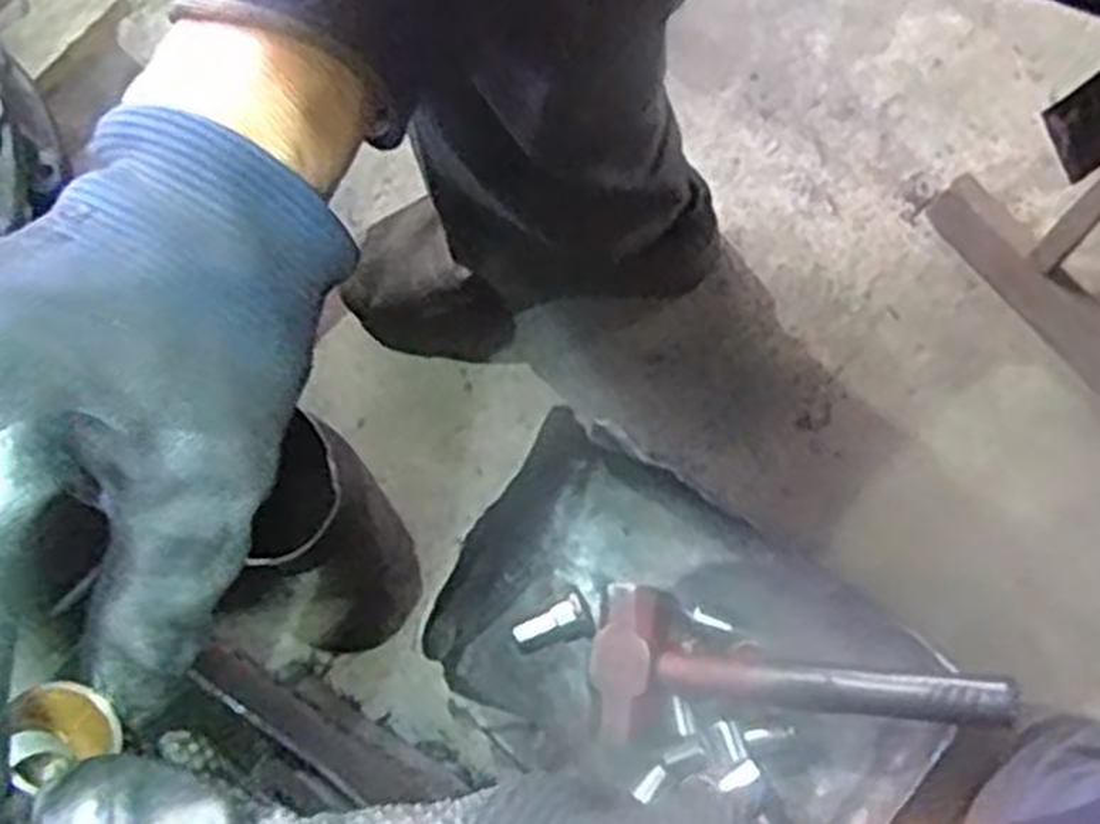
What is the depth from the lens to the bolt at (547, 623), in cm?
74.5
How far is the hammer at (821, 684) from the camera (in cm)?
68.9
